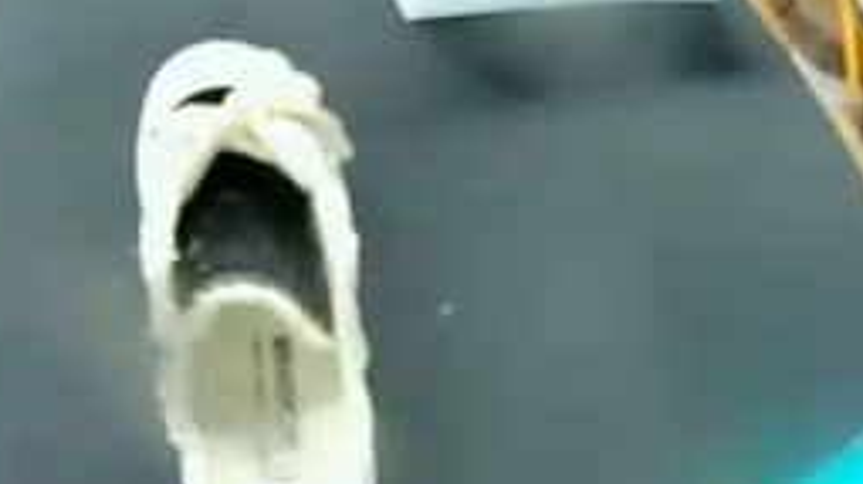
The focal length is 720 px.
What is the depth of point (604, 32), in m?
0.455
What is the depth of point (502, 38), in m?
0.438
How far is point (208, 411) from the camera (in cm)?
28.2
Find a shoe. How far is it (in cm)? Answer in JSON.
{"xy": [252, 333], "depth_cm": 30.7}
